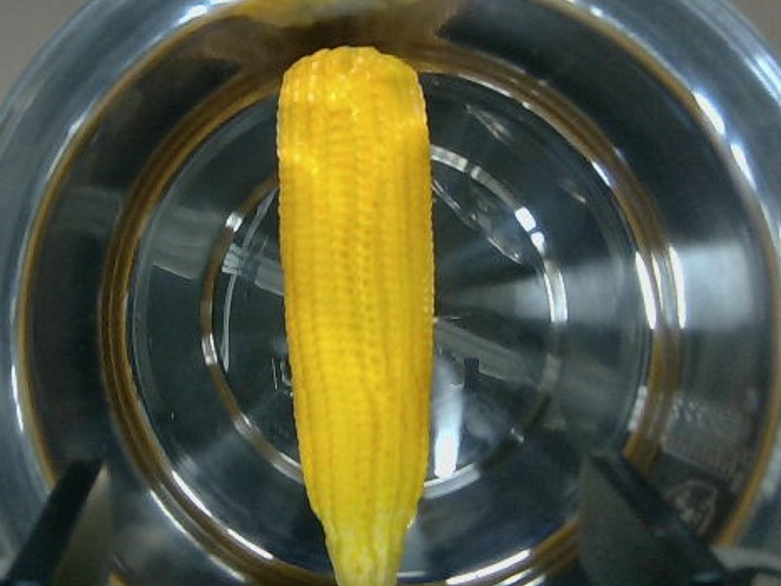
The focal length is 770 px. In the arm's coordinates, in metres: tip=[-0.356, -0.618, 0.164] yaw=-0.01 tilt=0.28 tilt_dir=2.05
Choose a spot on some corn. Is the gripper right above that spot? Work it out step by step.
Corn: pixel (352, 141)
Going straight down, the gripper lands at: (353, 423)
Error right in the picture ≈ 0.003 m
Error up in the picture ≈ 0.085 m
Picture right, in the arm's axes = (cos(yaw), sin(yaw)) = (cos(-0.01), sin(-0.01)) = (1.000, -0.010)
Picture up, in the arm's axes = (-sin(yaw), cos(yaw)) = (0.010, 1.000)
Move = error right * picture right + error up * picture up = 0.003 * (1.000, -0.010) + 0.085 * (0.010, 1.000) = (0.004, 0.085) m
New position = tip + move = (-0.356, -0.618) + (0.004, 0.085) = (-0.352, -0.533) m
Distance to move = sqrt(0.004^2 + 0.085^2) = 0.085 m
Lined up (within 0.02 m)? 0.085 >= 0.02, so no
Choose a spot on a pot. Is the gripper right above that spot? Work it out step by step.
Pot: pixel (619, 141)
Going straight down, the gripper lands at: (353, 423)
Error right in the picture ≈ 0.085 m
Error up in the picture ≈ 0.084 m
Picture right, in the arm's axes = (cos(yaw), sin(yaw)) = (cos(-0.01), sin(-0.01)) = (1.000, -0.010)
Picture up, in the arm's axes = (-sin(yaw), cos(yaw)) = (0.010, 1.000)
Move = error right * picture right + error up * picture up = 0.085 * (1.000, -0.010) + 0.084 * (0.010, 1.000) = (0.086, 0.083) m
New position = tip + move = (-0.356, -0.618) + (0.086, 0.083) = (-0.270, -0.535) m
Distance to move = sqrt(0.086^2 + 0.083^2) = 0.120 m
Lined up (within 0.02 m)? 0.120 >= 0.02, so no
